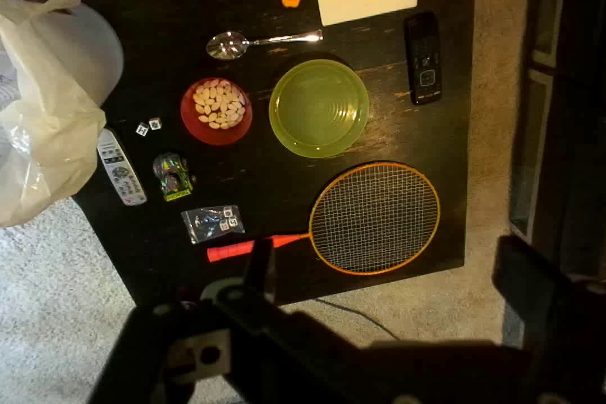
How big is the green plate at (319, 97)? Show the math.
Actual span ≈ 18.5 cm
Edge pixels: (269, 108), (368, 108)
Span in the image = 368 − 269 = 99 px
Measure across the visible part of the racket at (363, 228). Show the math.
Actual span ≈ 29.8 cm
Edge pixels: (325, 263), (423, 175)
Span in the image = √((423 − 325)² + (263 − 175)²) = 132 px
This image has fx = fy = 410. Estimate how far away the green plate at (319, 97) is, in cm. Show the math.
Distance = focal length × actual span ÷ span in the image = 410 × 18.5 ÷ 99 = 76.6 cm
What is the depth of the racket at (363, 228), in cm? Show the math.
Distance = focal length × actual span ÷ span in the image = 410 × 29.8 ÷ 132 = 92.6 cm
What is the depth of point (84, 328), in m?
1.539
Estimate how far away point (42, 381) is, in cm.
167.1
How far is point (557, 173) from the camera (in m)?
1.147
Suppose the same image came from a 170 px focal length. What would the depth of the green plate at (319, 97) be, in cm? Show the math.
Distance = focal length × actual span ÷ span in the image = 170 × 18.5 ÷ 99 = 31.8 cm
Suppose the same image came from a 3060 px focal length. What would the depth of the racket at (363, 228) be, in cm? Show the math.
Distance = focal length × actual span ÷ span in the image = 3060 × 29.8 ÷ 132 = 690.8 cm
